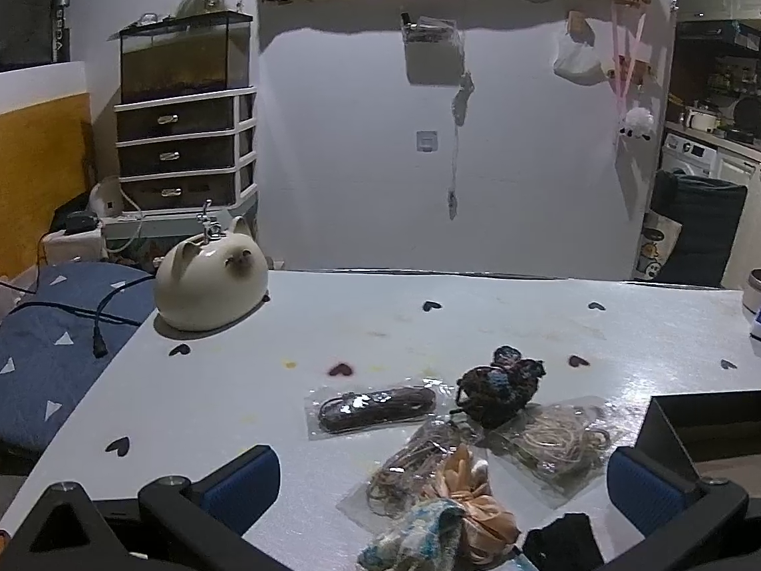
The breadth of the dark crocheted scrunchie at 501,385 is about 2 inches.
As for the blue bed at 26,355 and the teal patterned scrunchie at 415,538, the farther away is the blue bed.
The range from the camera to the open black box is 18 inches.
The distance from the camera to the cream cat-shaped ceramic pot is 23 inches.
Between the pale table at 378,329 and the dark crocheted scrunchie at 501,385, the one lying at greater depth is the pale table.
